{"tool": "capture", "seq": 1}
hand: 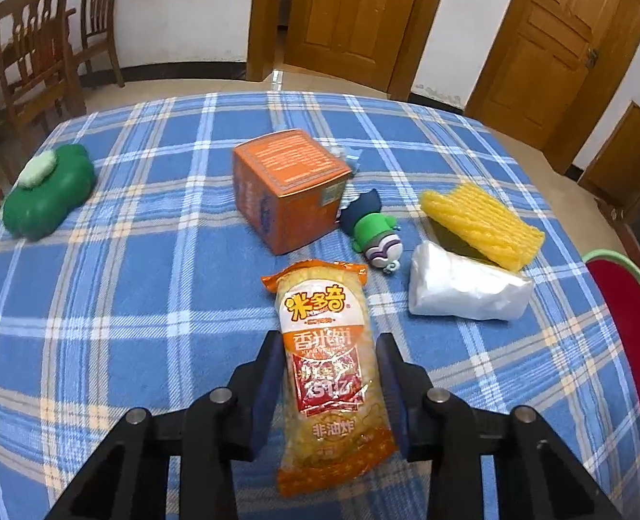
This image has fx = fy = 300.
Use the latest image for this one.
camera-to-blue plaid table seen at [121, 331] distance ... 12.4 centimeters
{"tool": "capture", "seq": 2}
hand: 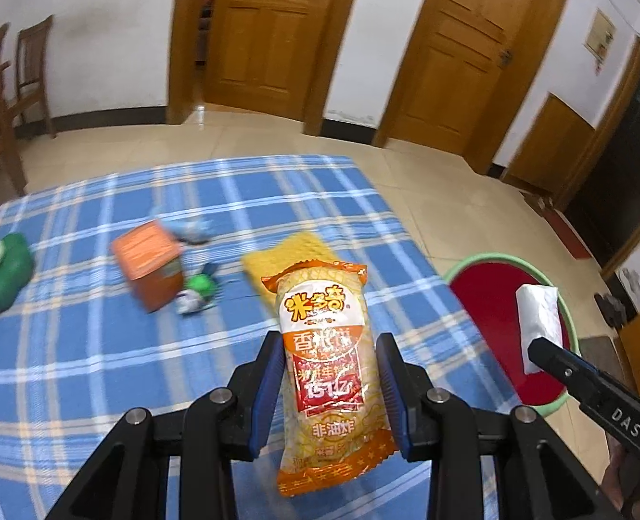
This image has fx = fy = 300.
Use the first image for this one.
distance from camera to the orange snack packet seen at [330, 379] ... 10.6 centimeters
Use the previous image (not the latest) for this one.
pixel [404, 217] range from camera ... 19.6 centimeters
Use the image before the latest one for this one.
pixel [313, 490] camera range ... 8.9 centimeters
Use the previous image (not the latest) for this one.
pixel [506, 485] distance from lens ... 4.8 centimeters
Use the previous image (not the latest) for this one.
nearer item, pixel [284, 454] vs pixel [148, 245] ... pixel [284, 454]
